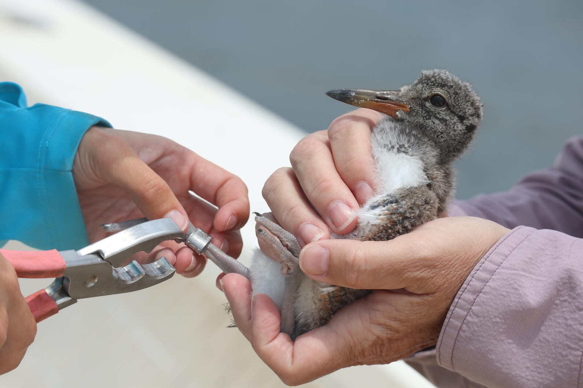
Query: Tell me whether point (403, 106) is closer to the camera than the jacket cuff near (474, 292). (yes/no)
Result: no
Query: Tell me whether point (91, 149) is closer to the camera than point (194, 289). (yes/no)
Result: yes
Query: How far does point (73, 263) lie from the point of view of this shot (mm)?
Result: 445 millimetres
